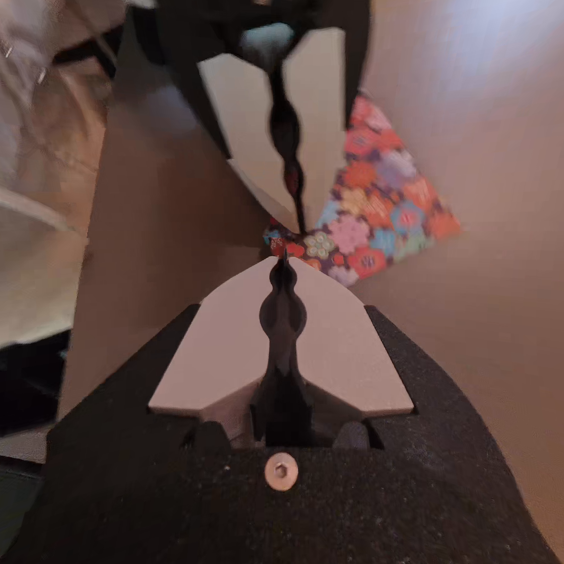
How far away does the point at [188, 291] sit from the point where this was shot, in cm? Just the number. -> 18.1
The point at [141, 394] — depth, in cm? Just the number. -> 6.8
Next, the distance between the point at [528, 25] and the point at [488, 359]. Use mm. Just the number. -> 211
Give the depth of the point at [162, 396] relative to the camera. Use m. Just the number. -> 0.067
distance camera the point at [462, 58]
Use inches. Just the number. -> 7.0
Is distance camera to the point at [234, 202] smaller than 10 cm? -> no
